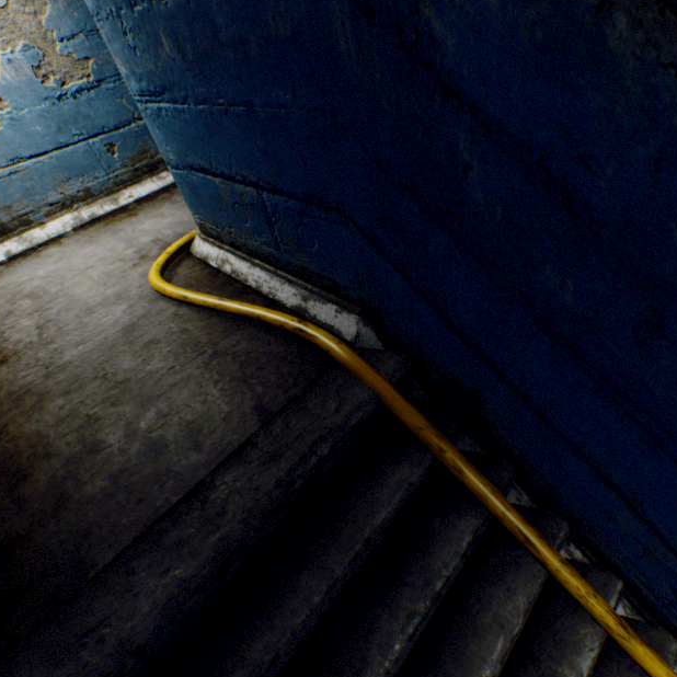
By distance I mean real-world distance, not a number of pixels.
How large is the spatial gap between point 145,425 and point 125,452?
0.13 metres

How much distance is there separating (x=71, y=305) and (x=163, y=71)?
1643mm

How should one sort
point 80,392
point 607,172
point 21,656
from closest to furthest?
point 607,172
point 21,656
point 80,392

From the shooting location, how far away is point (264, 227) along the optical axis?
5.66ft

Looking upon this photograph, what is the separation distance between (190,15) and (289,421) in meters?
1.46

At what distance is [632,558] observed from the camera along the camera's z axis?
1276 millimetres

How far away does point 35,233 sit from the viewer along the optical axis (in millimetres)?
3208

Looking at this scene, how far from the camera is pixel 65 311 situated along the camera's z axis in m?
2.34

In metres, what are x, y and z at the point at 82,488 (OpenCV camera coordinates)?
(-0.99, 0.58, 1.36)

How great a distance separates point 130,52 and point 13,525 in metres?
2.03

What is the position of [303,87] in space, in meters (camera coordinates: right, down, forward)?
(-0.10, -0.74, 1.04)

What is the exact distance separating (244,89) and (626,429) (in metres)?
1.60

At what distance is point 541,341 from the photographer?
99 centimetres

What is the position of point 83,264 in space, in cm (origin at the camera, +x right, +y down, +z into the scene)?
(-203, -59, 281)

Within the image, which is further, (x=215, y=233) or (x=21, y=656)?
(x=215, y=233)

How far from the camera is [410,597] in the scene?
1201 mm

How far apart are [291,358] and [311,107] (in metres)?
0.99

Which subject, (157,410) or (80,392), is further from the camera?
(80,392)

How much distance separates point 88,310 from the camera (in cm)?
230

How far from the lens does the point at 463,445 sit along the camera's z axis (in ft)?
5.02

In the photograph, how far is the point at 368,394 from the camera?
4.62 ft

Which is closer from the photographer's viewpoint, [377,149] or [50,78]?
[377,149]

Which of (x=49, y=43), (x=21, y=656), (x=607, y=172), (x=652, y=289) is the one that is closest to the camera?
(x=607, y=172)
